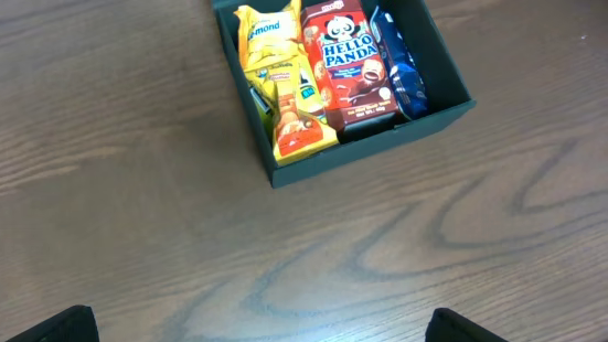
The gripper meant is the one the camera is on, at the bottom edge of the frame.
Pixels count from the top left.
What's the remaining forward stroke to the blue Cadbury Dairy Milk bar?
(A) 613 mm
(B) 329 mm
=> B
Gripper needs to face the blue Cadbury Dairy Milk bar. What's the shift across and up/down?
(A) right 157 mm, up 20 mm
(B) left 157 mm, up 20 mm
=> A
